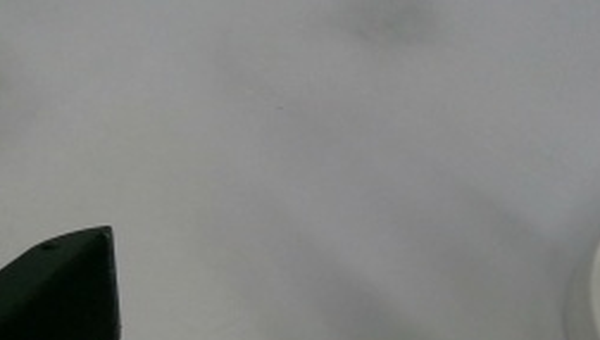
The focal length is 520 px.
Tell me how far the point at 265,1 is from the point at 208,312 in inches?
7.63

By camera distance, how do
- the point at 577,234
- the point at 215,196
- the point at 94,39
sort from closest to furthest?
the point at 577,234 → the point at 215,196 → the point at 94,39

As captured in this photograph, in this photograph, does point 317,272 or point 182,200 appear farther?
point 182,200

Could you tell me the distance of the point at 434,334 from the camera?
20.0 cm

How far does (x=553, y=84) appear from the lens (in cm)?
25.3

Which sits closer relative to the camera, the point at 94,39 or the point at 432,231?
the point at 432,231

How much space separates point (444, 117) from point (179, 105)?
0.141 m

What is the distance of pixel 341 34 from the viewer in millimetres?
296

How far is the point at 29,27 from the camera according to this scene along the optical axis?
1.145ft

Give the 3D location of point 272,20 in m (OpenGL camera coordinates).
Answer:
(-0.016, 0.088, -0.312)

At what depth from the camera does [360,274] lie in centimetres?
21.8

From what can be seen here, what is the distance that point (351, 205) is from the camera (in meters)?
0.237

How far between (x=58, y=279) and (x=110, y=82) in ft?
0.831

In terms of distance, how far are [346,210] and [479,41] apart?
12.1 centimetres

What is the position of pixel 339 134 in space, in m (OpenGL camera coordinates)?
(0.020, 0.017, -0.259)

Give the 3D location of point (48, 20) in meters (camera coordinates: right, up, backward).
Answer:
(-0.165, 0.098, -0.349)

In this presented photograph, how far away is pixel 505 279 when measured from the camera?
0.676 feet

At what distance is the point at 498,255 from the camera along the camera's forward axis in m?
0.212

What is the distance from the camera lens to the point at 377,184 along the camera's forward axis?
24.0 centimetres

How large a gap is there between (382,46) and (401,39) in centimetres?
1.1

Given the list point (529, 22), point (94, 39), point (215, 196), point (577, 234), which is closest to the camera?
point (577, 234)

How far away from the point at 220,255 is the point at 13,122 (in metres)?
0.162

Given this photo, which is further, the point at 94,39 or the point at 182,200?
the point at 94,39
